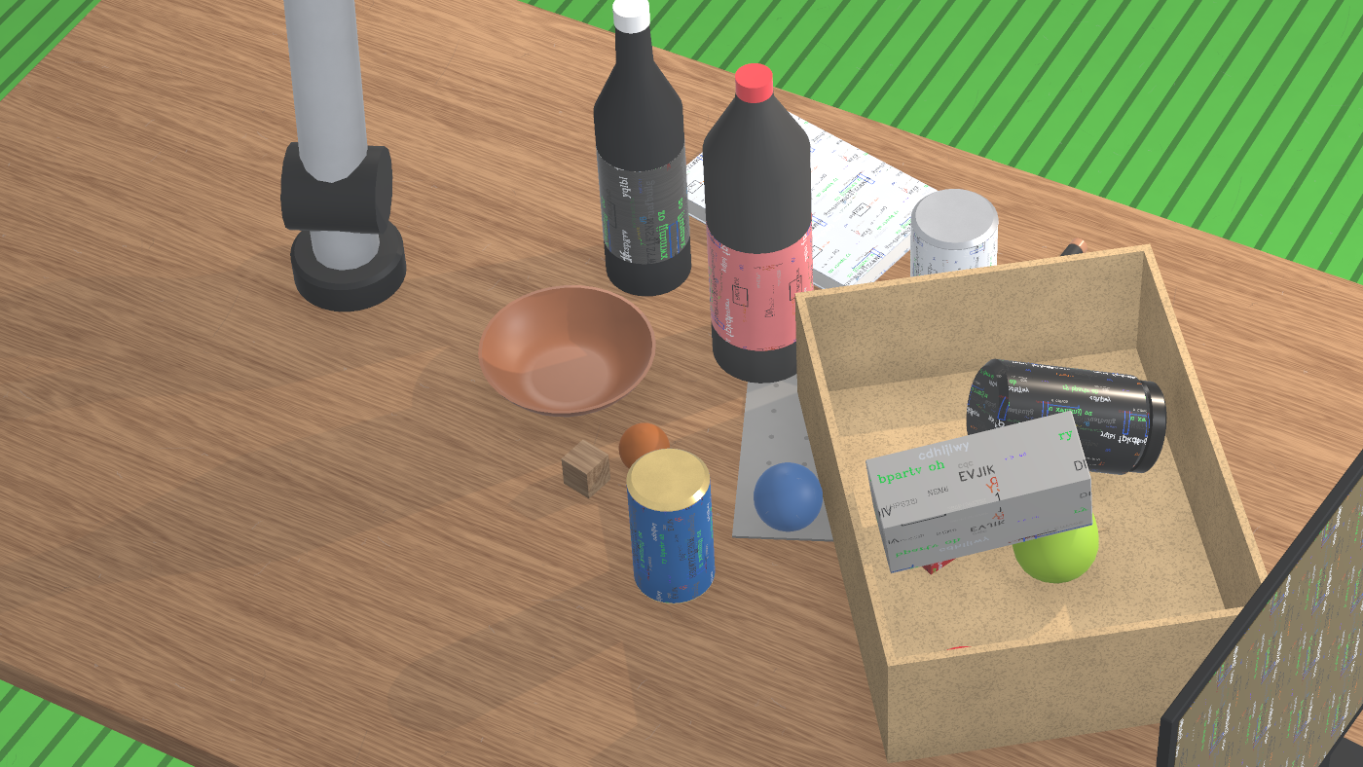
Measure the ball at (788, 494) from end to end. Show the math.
Actual span ~ 5.5 cm
Edge pixels: (788, 462), (788, 530)
Apparent span = 530 - 462 = 68 px
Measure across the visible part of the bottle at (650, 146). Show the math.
Actual span ~ 7.5 cm
Edge pixels: (596, 150), (684, 145)
Apparent span = sqrt((684 - 596)**2 + (150 - 145)**2) = 88 px
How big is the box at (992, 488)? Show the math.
Actual span ~ 16.6 cm
Edge pixels: (876, 517), (1086, 466)
Apparent span = sqrt((1086 - 876)**2 + (517 - 466)**2) = 216 px
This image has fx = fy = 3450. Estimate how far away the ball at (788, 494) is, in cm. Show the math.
Distance = focal length * actual span / apparent span = 3450 * 5.5 / 68 = 279.0 cm
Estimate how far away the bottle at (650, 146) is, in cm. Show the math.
Distance = focal length * actual span / apparent span = 3450 * 7.5 / 88 = 294.0 cm
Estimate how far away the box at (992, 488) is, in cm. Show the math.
Distance = focal length * actual span / apparent span = 3450 * 16.6 / 216 = 265.1 cm
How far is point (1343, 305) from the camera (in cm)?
298.0
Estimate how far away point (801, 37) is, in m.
4.611
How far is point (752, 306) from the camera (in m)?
2.874
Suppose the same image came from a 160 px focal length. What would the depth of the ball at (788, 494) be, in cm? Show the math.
Distance = focal length * actual span / apparent span = 160 * 5.5 / 68 = 12.9 cm
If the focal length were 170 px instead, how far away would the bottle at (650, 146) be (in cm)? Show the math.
Distance = focal length * actual span / apparent span = 170 * 7.5 / 88 = 14.5 cm
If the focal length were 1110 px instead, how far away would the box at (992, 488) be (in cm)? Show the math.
Distance = focal length * actual span / apparent span = 1110 * 16.6 / 216 = 85.3 cm
